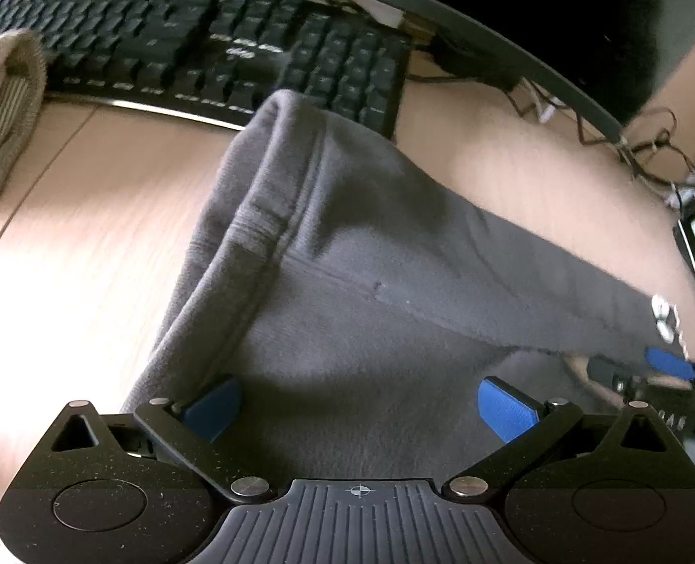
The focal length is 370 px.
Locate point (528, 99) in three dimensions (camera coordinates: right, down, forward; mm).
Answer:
(232, -238, 396)

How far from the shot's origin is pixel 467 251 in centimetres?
22.2

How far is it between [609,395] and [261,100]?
0.32 metres

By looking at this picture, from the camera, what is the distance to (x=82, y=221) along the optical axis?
16.1 cm

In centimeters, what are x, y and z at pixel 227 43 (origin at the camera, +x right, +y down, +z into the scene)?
(-8.1, -16.0, 20.3)

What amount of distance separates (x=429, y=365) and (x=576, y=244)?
21.7cm

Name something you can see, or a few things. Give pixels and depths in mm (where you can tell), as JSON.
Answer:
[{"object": "light wooden desk", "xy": [85, 239], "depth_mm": 158}, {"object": "beige striped cloth", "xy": [1, 111]}, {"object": "black keyboard", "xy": [199, 46], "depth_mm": 197}, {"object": "dark grey knit garment", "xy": [358, 279], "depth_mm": 184}]

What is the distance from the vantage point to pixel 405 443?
0.16 metres

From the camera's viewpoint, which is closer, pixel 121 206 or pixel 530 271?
pixel 121 206

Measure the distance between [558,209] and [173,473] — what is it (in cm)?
35.8

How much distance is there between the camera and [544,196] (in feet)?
1.01

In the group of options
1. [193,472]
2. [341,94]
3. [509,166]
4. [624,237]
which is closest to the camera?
[193,472]

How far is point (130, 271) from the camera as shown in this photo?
0.16 meters

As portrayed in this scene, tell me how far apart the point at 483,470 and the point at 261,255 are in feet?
0.43

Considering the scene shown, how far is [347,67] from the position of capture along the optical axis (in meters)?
0.22

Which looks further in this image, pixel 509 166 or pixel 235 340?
pixel 509 166

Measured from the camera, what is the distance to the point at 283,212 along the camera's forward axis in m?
0.17

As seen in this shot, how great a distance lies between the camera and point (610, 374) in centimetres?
21.0
